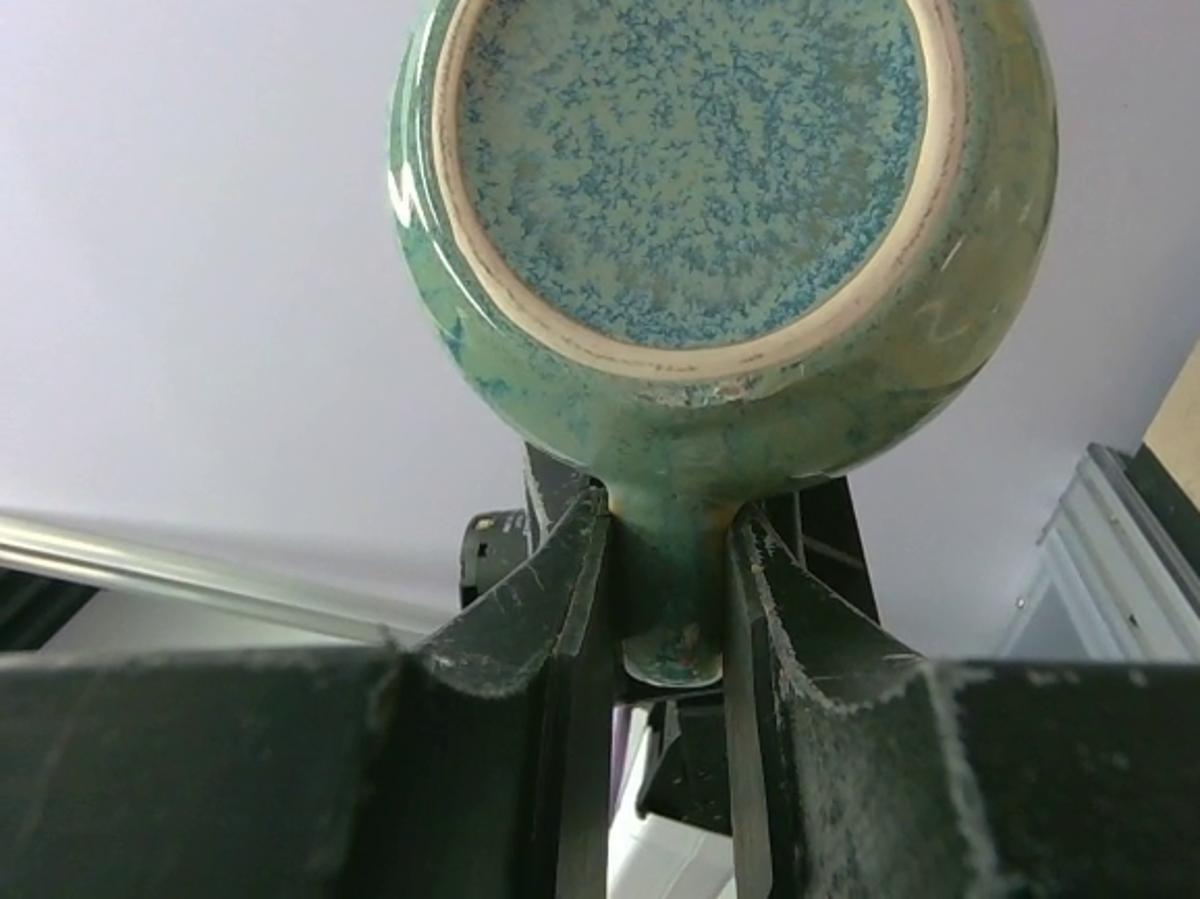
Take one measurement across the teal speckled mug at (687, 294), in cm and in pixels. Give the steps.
True size ≈ 8.1 cm
Edge pixels: (420, 294), (1024, 294)
Apparent size = 1024 - 420 = 604 px
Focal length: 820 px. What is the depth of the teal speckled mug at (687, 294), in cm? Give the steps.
Distance from the camera = focal length * true size / apparent size = 820 * 8.1 / 604 = 11.0 cm
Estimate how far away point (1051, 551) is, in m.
0.626
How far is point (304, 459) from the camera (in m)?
0.654
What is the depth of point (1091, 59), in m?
0.473
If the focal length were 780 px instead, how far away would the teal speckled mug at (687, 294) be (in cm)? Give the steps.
Distance from the camera = focal length * true size / apparent size = 780 * 8.1 / 604 = 10.5 cm
